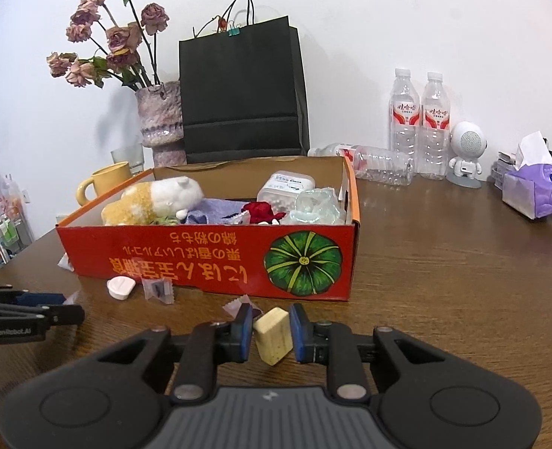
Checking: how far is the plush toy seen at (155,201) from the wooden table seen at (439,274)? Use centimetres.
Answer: 34.0 cm
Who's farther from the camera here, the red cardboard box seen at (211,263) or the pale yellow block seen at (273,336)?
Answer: the red cardboard box
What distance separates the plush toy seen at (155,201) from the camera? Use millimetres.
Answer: It's about 335 mm away.
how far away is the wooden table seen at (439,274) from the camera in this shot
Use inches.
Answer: That's 9.3 in.
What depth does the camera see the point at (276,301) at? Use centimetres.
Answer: About 22.6 cm.
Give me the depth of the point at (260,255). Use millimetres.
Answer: Maybe 210 mm.
